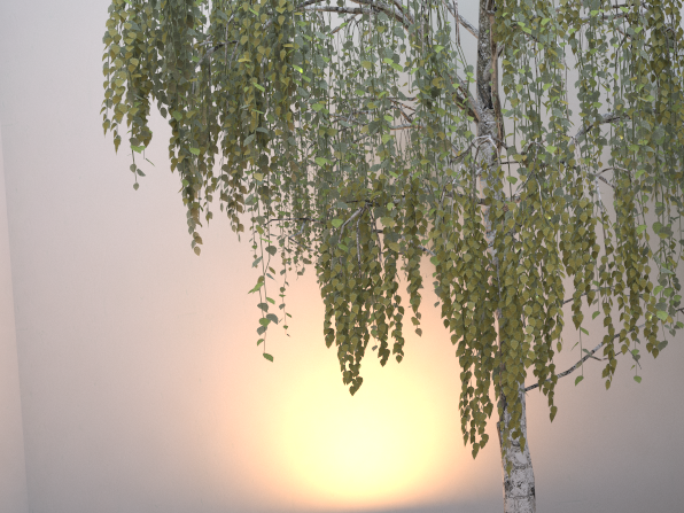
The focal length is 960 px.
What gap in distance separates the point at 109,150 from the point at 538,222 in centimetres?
286

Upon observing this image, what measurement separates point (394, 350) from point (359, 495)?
1.78 metres

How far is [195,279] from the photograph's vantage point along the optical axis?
4.46 m

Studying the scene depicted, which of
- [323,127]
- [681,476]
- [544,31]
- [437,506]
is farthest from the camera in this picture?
[437,506]

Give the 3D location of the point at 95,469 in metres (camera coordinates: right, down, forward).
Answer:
(-0.98, 0.92, 4.64)

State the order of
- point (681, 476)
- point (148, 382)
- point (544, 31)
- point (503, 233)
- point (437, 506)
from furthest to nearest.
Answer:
point (148, 382)
point (437, 506)
point (681, 476)
point (544, 31)
point (503, 233)

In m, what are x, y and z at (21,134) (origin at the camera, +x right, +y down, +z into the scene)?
(-1.30, -0.50, 4.87)

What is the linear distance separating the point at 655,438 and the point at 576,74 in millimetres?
1462

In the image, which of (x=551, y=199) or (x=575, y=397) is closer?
(x=551, y=199)

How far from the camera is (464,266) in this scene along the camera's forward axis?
222 cm

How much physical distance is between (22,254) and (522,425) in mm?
2534

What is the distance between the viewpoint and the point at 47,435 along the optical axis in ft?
15.6

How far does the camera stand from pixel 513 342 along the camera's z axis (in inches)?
82.6

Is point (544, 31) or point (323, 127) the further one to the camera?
point (323, 127)

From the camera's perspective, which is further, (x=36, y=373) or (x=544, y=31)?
(x=36, y=373)

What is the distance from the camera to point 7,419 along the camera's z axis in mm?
4749

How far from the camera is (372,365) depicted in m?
4.08

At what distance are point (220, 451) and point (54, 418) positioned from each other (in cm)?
78

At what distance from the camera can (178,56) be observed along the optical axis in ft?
9.09

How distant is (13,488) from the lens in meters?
4.73

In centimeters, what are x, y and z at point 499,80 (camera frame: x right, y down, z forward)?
(58, -70, 389)

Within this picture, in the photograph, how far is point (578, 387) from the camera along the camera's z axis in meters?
3.68

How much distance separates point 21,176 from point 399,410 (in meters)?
1.98
